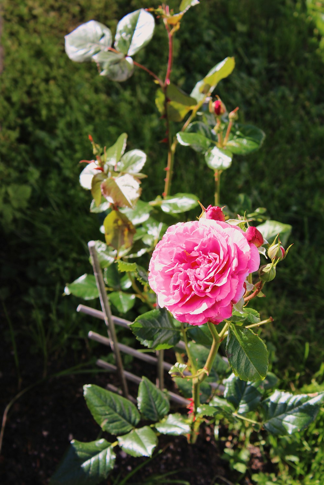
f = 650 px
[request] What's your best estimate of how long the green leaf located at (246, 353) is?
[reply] About 2.0 inches
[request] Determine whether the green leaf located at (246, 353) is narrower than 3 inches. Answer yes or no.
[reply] Yes
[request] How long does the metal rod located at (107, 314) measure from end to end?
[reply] About 7.0 inches
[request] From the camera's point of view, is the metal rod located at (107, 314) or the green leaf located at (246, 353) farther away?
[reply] The metal rod
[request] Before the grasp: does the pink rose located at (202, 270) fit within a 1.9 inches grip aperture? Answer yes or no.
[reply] No
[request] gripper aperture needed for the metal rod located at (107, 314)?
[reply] About 0.3 inches
